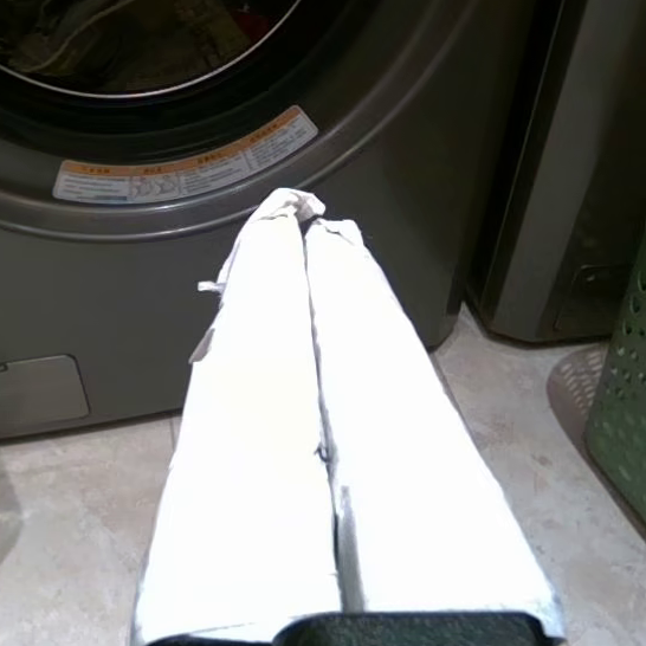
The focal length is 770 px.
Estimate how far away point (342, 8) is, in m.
0.655
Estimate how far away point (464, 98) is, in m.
0.700
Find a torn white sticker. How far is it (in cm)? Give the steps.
Position in the image: (169, 180)
Edge pixels: (55, 196), (317, 133)
Apparent size = √((317 - 55)² + (196 - 133)²) = 269 px
Actual size ≈ 24.6 cm
Distance from the camera = focal length · actual size / apparent size = 770 · 24.6 / 269 = 70.4 cm
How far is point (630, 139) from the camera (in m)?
0.745
